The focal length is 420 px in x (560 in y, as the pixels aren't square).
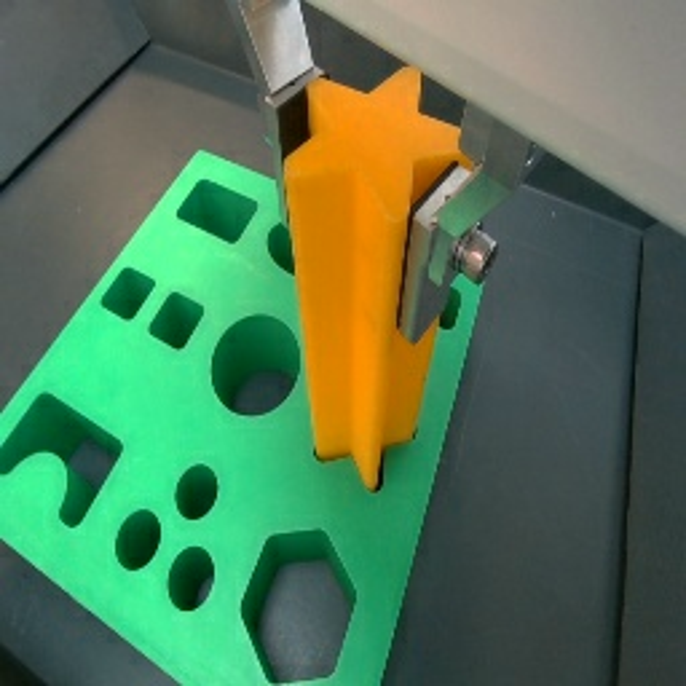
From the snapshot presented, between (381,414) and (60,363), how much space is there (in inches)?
7.77

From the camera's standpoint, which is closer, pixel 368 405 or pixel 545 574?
pixel 368 405

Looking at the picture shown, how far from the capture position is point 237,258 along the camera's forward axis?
28.2 cm

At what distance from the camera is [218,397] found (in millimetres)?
255

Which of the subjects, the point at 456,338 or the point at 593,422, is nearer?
the point at 456,338

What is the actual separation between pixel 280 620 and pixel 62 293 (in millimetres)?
258

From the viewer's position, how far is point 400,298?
0.448ft

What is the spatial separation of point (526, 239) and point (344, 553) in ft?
0.870

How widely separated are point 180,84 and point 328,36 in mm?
178

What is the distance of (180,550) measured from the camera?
0.202 m

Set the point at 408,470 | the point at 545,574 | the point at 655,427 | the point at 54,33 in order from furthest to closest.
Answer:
the point at 54,33 > the point at 655,427 > the point at 545,574 > the point at 408,470

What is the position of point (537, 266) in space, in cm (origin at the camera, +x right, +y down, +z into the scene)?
(16.8, -4.8, 34.6)

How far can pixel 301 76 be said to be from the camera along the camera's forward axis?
0.141 meters

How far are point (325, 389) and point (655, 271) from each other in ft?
0.971

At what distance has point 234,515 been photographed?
0.210 m

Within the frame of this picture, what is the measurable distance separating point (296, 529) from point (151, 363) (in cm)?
11.5

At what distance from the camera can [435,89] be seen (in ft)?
1.234

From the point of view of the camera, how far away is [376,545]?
0.672 feet

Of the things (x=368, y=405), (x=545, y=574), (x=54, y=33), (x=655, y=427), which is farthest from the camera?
(x=54, y=33)

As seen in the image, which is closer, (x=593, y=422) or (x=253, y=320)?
(x=253, y=320)

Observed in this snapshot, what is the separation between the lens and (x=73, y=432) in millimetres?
267

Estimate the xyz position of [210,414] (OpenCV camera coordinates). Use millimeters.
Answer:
(-70, 30, 234)

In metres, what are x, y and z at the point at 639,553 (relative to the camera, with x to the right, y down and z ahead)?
(0.175, 0.091, 0.238)
